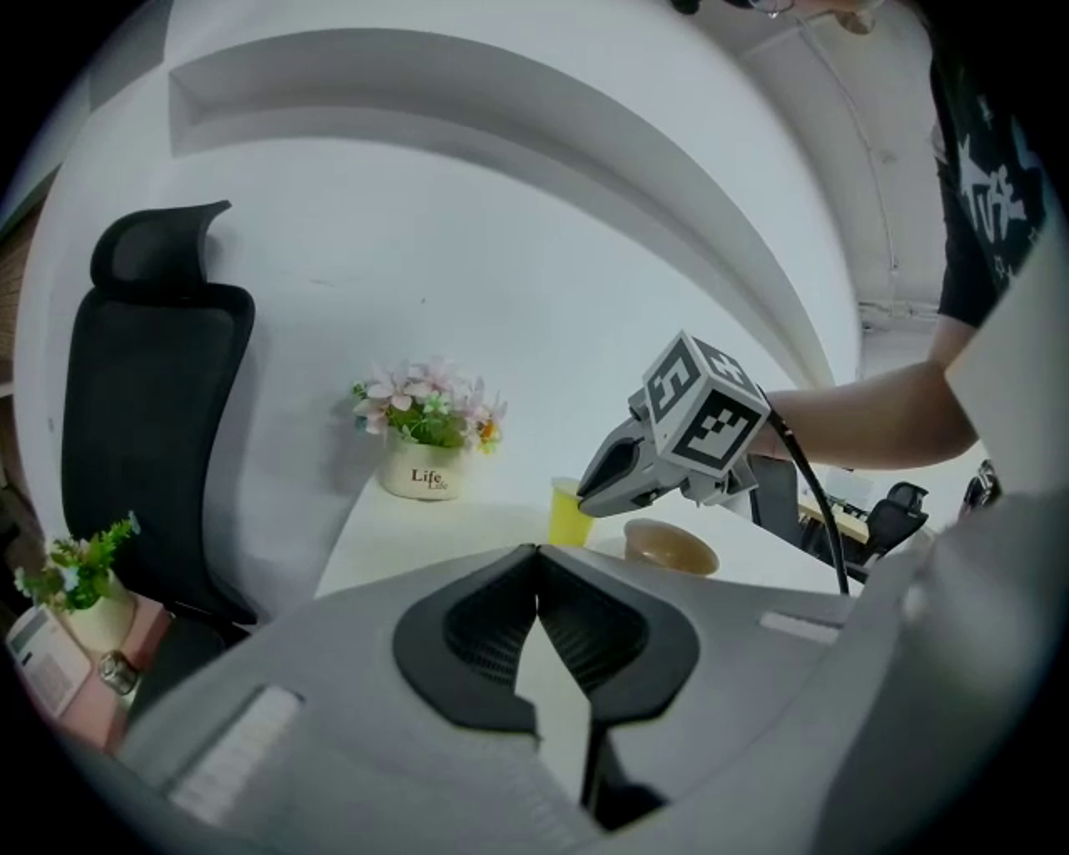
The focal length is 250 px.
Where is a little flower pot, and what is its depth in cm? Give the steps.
Pixel: (428, 473)
Opposite edges: (384, 461), (461, 477)
Size in the image = sqrt((461 - 384)^2 + (477 - 461)^2) = 79 px
True size: about 11.0 cm
Depth = focal length * true size / size in the image = 250 * 11.0 / 79 = 34.8 cm
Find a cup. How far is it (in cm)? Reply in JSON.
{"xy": [570, 526], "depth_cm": 27.9}
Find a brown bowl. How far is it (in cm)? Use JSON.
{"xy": [692, 560], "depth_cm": 24.2}
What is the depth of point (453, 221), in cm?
35.2
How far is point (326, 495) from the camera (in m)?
0.38
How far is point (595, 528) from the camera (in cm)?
35.7
